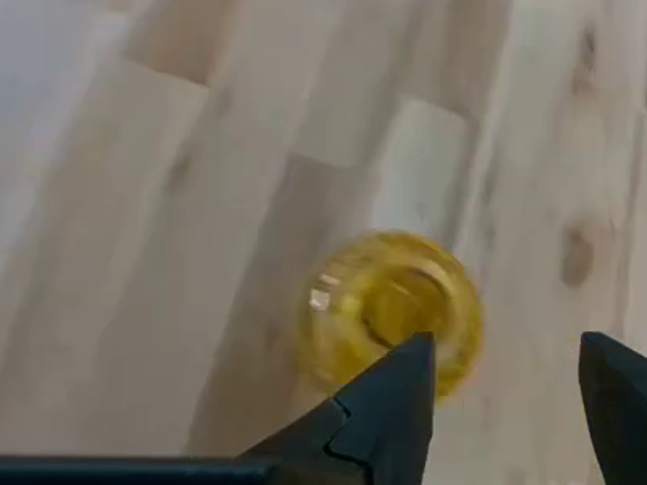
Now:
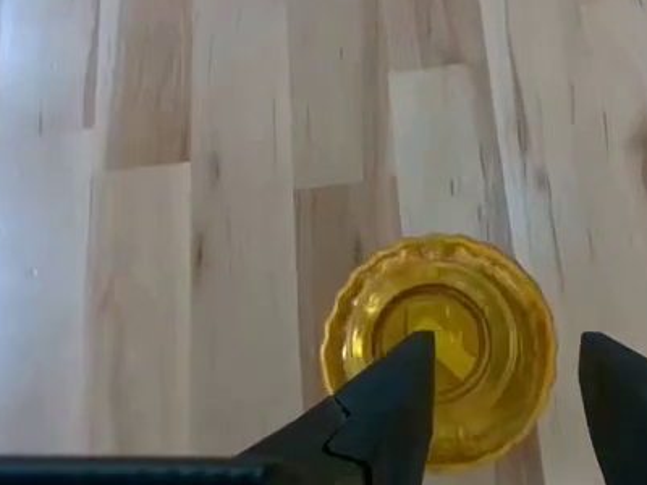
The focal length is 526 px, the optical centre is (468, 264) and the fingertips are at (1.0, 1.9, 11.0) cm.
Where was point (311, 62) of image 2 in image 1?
[344, 55]
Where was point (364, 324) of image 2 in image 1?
[355, 285]
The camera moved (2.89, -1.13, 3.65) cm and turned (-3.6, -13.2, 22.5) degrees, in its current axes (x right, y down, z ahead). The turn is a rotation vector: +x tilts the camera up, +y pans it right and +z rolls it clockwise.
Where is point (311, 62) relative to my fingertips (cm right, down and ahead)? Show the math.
In image 1: (344, 55)
Lens distortion: small
Corrected for the turn = (344, 55) rotated by (3.6, 13.2, -22.5) degrees = (388, 66)
Shift in x = 388 − 311 = 77 px
Pixels from centre = 388 − 468 = -80 px
Depth = (focal length × move right − pixels from centre × move ahead) / shift = (526 × 2.89 − (-80) × 3.65) / 77 = (1520.14 − (-292)) / 77 = 1812.14 / 77 = 23.5 cm
Right of the camera = (x − centre x) × depth / focal length = (311 − 468) × 23.5 / 526 = -7.0 cm
Down from the camera = (y − centre y) × depth / focal length = (62 − 264) × 23.5 / 526 = -9.0 cm
From the fingertips = (right, down, depth) − fingertips = (-7.0, -9.0, 23.5) − (1.0, 1.9, 11.0) = (-8.0, -10.9, 12.5) cm
Would closing now pinch that exact spot? no
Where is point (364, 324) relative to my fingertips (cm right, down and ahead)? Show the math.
In image 1: (355, 285)
Lens distortion: small
Corrected for the turn = (355, 285) rotated by (3.6, 13.2, -22.5) degrees = (485, 270)
Shift in x = 485 − 364 = 121 px
Pixels from centre = 485 − 468 = 17 px
Depth = (focal length × move right − pixels from centre × move ahead) / shift = (526 × 2.89 − 17 × 3.65) / 121 = (1520.14 − 62.05) / 121 = 1458.09 / 121 = 12.1 cm
Right of the camera = (x − centre x) × depth / focal length = (364 − 468) × 12.1 / 526 = -2.4 cm
Down from the camera = (y − centre y) × depth / focal length = (324 − 264) × 12.1 / 526 = 1.4 cm
From the fingertips = (right, down, depth) − fingertips = (-2.4, 1.4, 12.1) − (1.0, 1.9, 11.0) = (-3.4, -0.5, 1.1) cm
Would closing now pinch that exact spot? maybe
